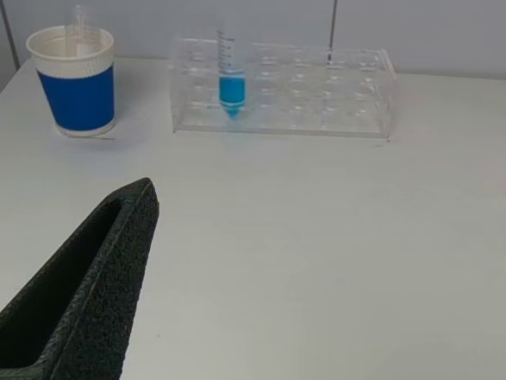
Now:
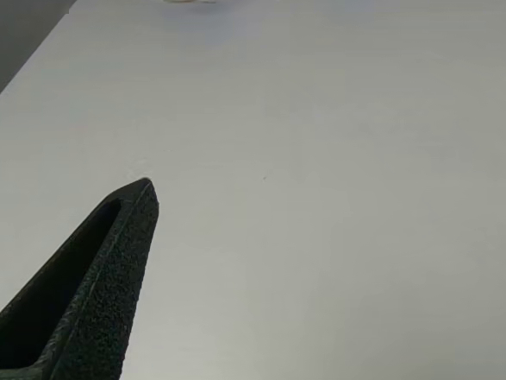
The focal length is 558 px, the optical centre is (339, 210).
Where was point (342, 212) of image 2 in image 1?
[227, 366]
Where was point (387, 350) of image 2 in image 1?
out of view
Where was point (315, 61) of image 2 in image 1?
[207, 208]
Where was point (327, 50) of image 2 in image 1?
[219, 196]
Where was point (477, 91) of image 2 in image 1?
[346, 242]
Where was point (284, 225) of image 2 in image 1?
out of view
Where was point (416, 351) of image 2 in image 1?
out of view
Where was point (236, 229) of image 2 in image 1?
out of view
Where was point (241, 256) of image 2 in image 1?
out of view
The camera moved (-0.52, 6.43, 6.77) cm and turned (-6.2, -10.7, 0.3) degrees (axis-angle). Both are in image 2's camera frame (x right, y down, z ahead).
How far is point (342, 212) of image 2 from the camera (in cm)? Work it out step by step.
Match in image 1: (227, 366)
Lens distortion: small
Without the rotation = (227, 366) rotated by (6.2, 10.7, -0.3) degrees = (335, 300)
Parallax in y = 300 - 212 = 88 px
Pixels from centre = 300 - 210 = 90 px
Depth = (focal length * move down - pixels from centre * move ahead) / parallax = (558 * 6.43 - 90 * 6.77) / 88 = (3587.94 - 609.3) / 88 = 2978.64 / 88 = 33.8 cm
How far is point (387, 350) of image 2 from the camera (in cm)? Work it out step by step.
Match in image 1: out of view, so can't triangulate
Depth by eye: about 27.3 cm
